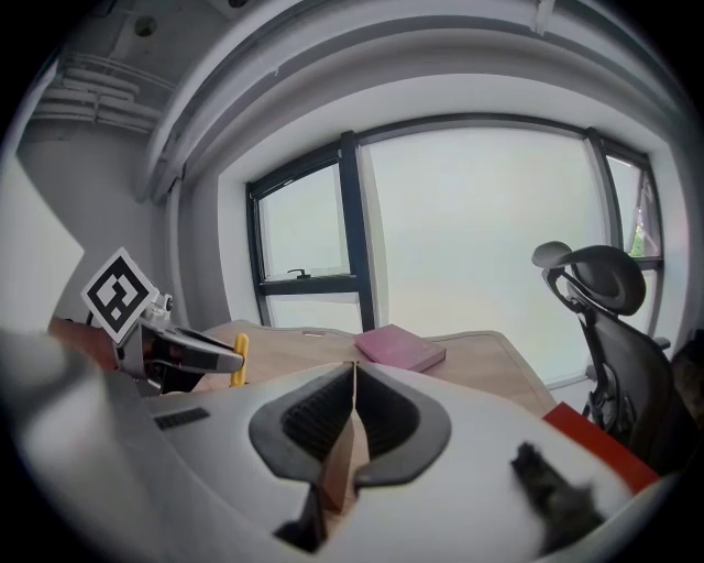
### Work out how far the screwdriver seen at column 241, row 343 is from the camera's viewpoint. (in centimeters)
18.2

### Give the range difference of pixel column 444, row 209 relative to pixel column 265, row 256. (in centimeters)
-46.6

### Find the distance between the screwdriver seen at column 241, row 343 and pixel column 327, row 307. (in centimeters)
91.5

